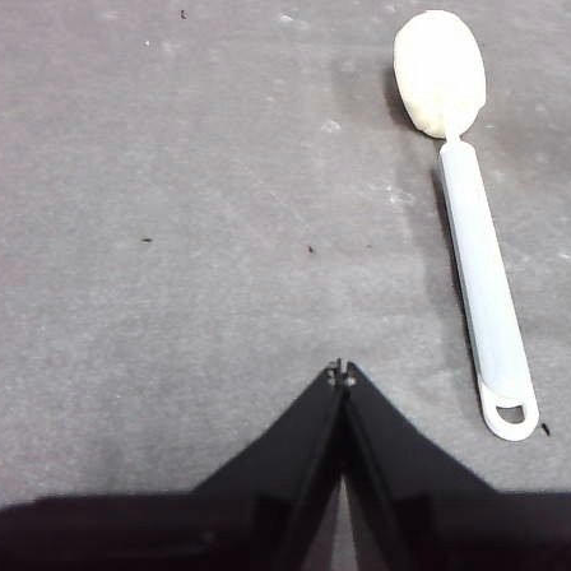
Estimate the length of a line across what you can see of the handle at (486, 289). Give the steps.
Physical span ≈ 1.9 cm
Opposite edges: (463, 295), (508, 285)
Span in the image = √((508 - 463)² + (295 - 285)²) = 46 px
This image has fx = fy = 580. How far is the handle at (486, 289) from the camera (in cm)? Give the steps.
Distance = focal length × physical span / span in the image = 580 × 1.9 / 46 = 24.0 cm
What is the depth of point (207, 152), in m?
0.311
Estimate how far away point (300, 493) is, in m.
0.080
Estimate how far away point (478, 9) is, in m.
0.529
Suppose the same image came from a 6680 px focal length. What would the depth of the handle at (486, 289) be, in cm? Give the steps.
Distance = focal length × physical span / span in the image = 6680 × 1.9 / 46 = 275.9 cm
